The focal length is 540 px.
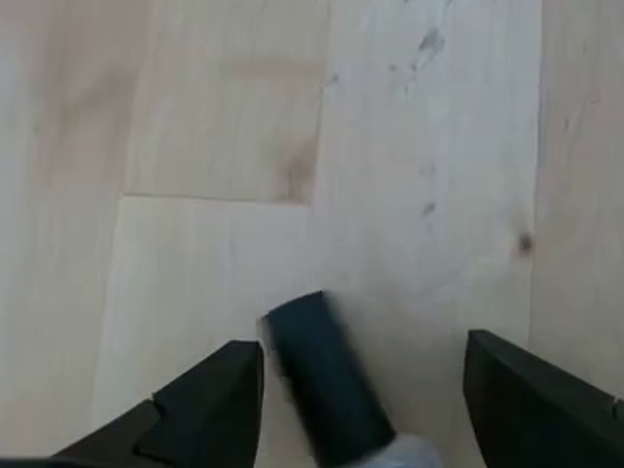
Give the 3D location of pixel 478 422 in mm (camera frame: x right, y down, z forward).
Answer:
(29, 32, 91)

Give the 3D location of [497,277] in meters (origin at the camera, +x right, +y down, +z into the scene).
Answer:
(0.032, 0.008, 0.092)

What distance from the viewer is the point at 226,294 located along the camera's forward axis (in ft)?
0.324

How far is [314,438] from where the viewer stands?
0.282ft

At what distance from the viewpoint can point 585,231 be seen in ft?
0.295

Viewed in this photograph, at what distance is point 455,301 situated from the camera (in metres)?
0.092

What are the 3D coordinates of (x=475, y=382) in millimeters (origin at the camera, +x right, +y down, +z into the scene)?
(27, 25, 89)

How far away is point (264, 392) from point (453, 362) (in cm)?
3.4

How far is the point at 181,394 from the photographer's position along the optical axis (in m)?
0.075

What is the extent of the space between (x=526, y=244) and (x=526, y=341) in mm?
16

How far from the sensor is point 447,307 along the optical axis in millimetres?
92

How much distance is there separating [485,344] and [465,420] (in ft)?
0.043

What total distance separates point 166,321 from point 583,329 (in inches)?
2.88

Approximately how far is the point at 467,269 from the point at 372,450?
3.4cm

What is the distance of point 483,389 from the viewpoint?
0.289 feet

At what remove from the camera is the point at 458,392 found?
89 millimetres

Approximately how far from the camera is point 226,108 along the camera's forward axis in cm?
10.2
